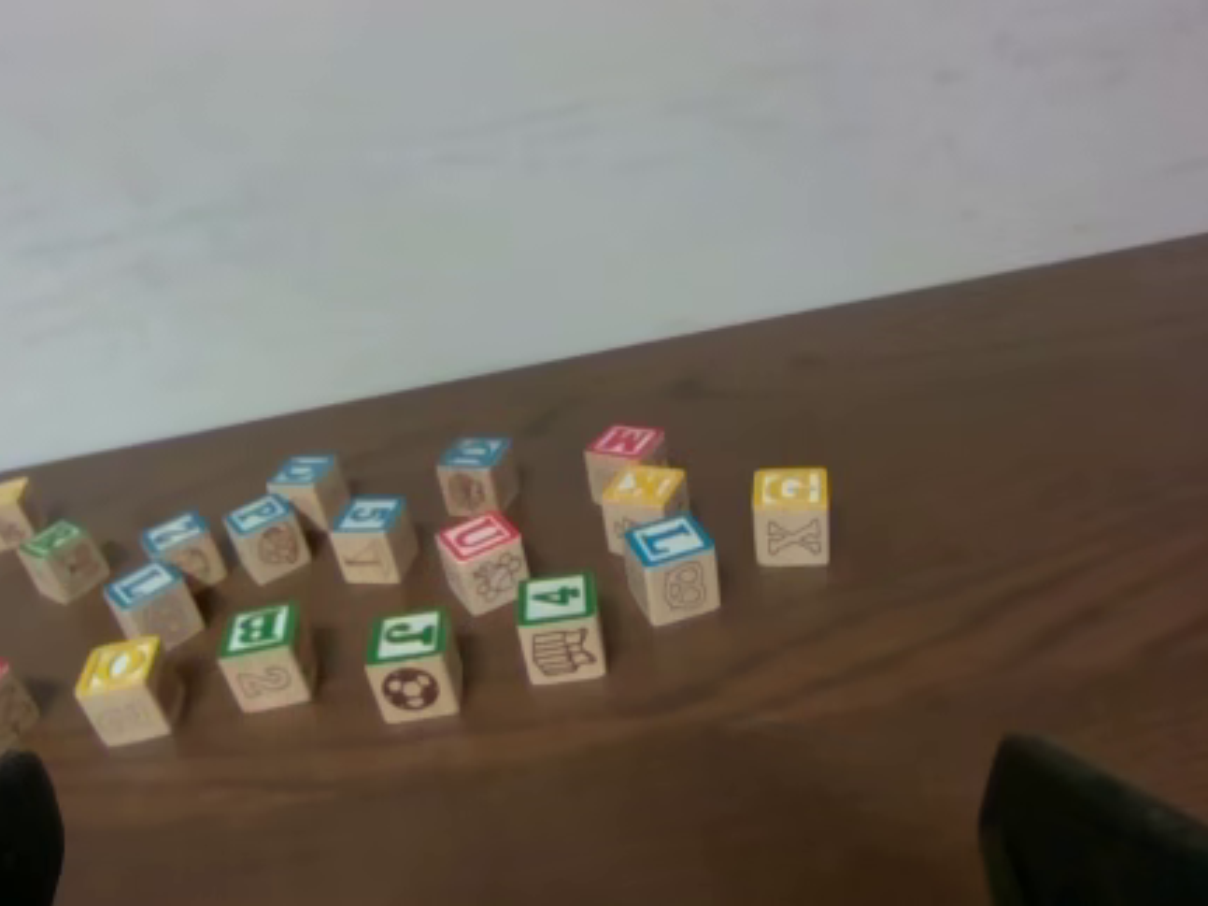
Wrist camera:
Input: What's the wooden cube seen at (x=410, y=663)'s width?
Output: around 3.3 cm
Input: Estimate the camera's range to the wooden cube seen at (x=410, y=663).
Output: around 33.8 cm
